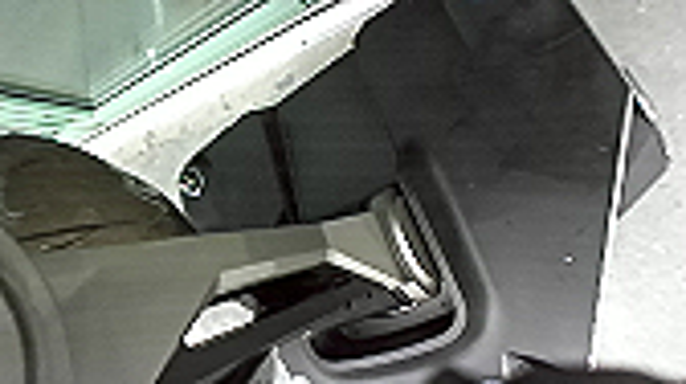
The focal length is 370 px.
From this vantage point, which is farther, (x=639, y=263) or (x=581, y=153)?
(x=639, y=263)

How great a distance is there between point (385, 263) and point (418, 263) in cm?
4.4

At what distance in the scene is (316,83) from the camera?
0.576 meters

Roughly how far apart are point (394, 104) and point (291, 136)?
0.190m

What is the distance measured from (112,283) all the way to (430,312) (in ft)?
1.149

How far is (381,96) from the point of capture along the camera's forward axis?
1.578ft

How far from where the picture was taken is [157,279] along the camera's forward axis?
0.178 meters

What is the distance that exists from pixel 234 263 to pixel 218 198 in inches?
17.65

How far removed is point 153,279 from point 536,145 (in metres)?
0.378

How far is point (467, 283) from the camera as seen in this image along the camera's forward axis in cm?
40.5

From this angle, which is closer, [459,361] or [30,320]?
[30,320]

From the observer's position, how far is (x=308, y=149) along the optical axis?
0.568 meters

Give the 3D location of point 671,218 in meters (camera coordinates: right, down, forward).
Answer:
(0.499, 0.041, 0.556)

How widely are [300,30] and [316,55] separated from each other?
0.233 feet

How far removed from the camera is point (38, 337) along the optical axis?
0.391 ft

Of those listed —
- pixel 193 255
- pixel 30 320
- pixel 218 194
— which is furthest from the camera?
pixel 218 194

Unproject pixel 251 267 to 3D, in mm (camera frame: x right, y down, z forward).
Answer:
(-57, 48, 232)

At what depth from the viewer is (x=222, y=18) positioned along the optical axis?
824 mm

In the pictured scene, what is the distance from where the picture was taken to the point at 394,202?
1.305ft

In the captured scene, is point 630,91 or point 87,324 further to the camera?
point 630,91

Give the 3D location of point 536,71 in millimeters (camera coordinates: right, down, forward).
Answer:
(210, -130, 396)

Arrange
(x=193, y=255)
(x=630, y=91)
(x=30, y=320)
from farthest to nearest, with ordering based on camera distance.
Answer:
(x=630, y=91) > (x=193, y=255) > (x=30, y=320)

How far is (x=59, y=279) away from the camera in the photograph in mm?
143
